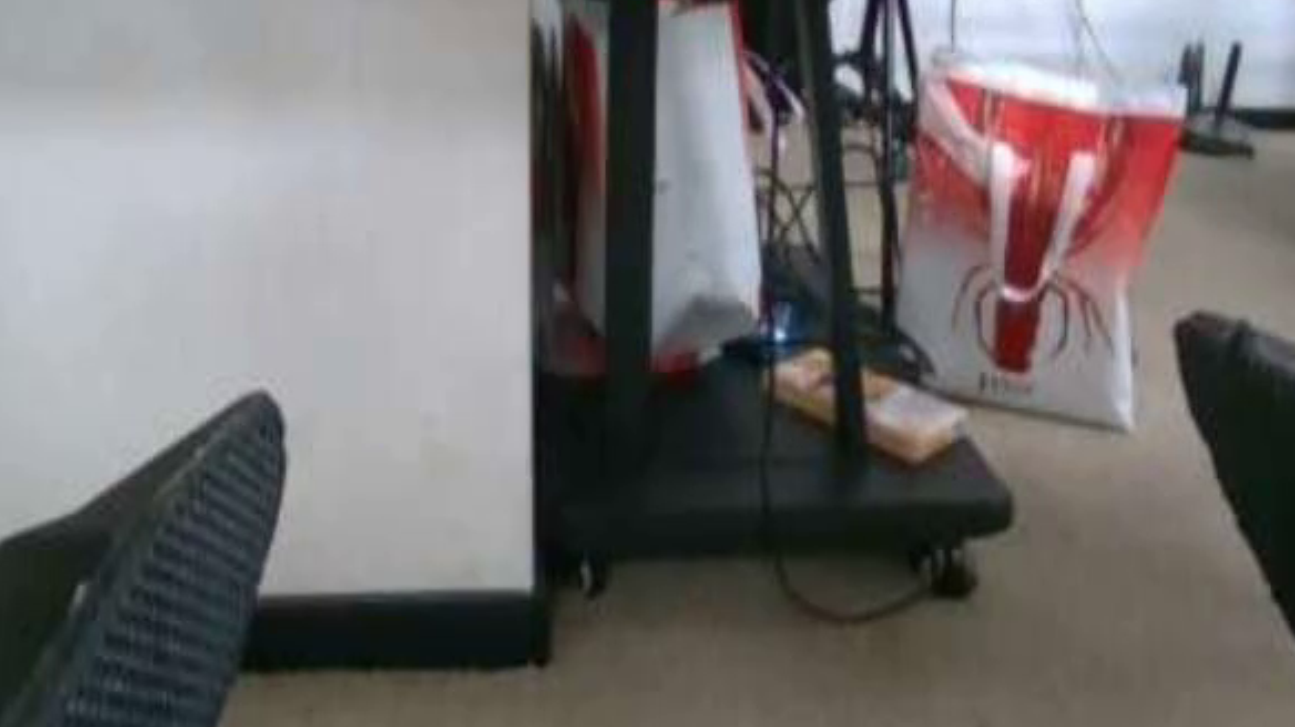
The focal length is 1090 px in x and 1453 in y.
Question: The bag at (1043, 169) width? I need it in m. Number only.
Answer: 0.26

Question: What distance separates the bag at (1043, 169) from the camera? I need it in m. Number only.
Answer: 1.24

